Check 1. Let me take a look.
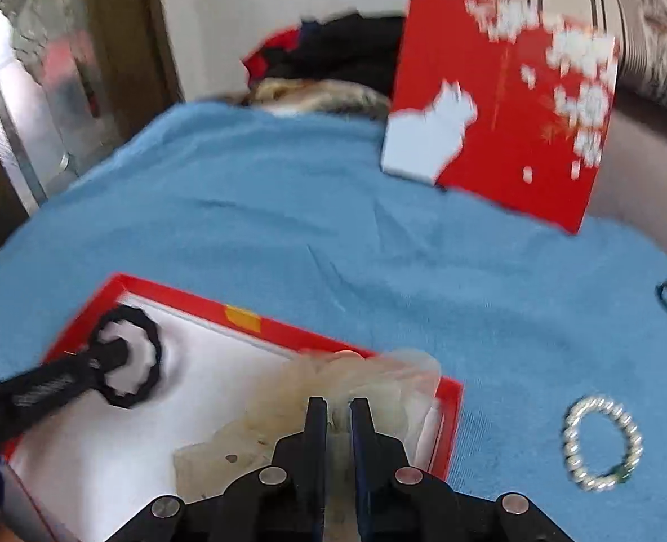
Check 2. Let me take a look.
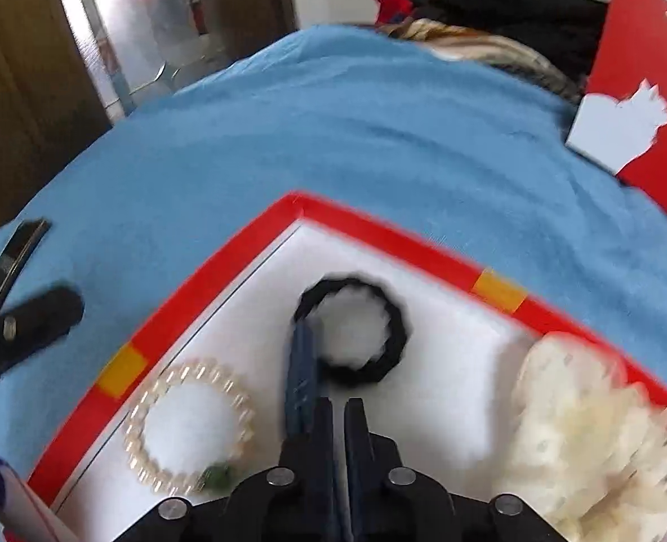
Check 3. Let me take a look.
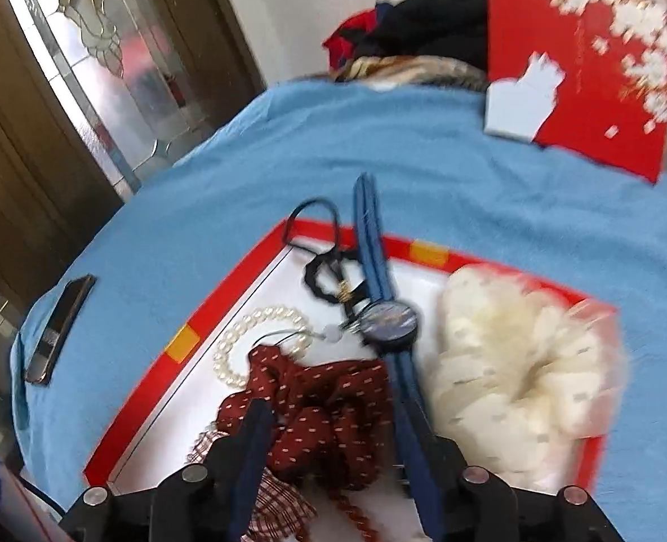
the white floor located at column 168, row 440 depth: 19.5 centimetres
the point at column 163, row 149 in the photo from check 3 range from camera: 87.6 centimetres
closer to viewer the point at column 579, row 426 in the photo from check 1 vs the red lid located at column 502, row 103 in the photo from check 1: the point at column 579, row 426 in the photo from check 1
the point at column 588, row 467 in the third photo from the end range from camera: 13.8 centimetres
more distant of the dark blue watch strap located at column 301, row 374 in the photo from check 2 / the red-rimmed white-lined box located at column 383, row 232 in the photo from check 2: the red-rimmed white-lined box
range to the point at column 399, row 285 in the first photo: 24.8 centimetres
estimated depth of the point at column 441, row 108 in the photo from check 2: 32.2 centimetres
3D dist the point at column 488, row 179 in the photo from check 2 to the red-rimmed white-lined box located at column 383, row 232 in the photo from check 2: 11.9 centimetres
